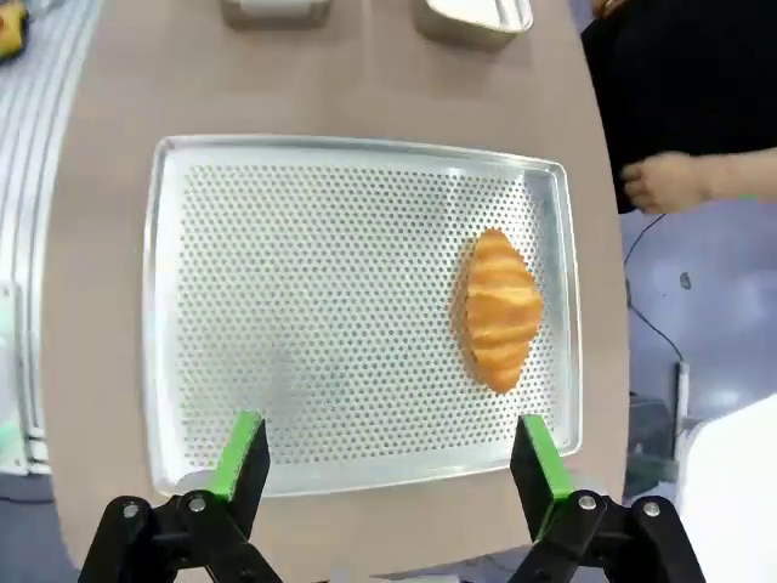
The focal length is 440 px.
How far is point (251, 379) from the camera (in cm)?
34.6
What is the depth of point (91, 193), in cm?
32.3
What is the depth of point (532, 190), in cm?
43.1
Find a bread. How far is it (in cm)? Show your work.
Pixel: (498, 311)
Endpoints: (503, 233), (503, 392)
Apparent size = 392 − 233 = 159 px
Actual size ≈ 14.1 cm
Depth = focal length × actual size ÷ apparent size = 440 × 14.1 ÷ 159 = 39.0 cm
